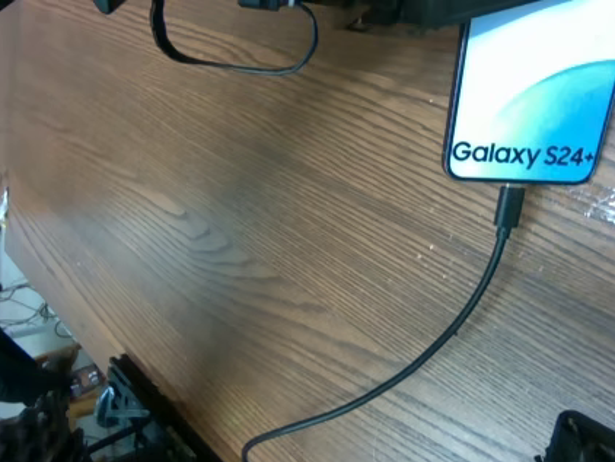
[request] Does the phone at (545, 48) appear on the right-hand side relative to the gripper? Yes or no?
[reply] Yes
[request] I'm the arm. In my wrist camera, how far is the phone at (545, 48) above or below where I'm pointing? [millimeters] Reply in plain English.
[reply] You need 70 mm up.
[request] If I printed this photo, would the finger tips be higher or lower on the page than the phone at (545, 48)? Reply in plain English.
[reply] In the photo, the finger tips appear lower than the phone at (545, 48).
